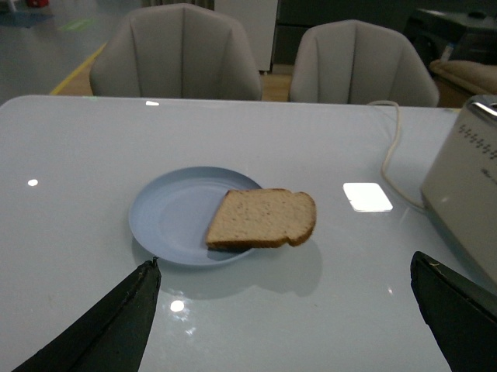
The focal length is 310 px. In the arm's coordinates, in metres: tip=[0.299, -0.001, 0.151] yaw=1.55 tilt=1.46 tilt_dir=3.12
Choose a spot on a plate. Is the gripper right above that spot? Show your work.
Plate: pixel (175, 217)
Where the gripper would land: below the image
Offset right in the image ≈ -0.088 m
Offset up in the image ≈ 0.264 m
Image right, in the arm's axes = (cos(yaw), sin(yaw)) = (cos(1.55), sin(1.55)) = (0.021, 1.000)
Image up, in the arm's axes = (-sin(yaw), cos(yaw)) = (-1.000, 0.021)
Move = offset right × image right + offset up × image up = -0.088 × (0.021, 1.000) + 0.264 × (-1.000, 0.021) = (-0.266, -0.082) m
Goal = tip + move = (0.299, -0.001) + (-0.266, -0.082) = (0.033, -0.083) m
Length of the move = √((-0.266)² + (-0.082)²) = 0.278 m
Lined up (within 0.02 m)? 0.278 ≥ 0.02, so no
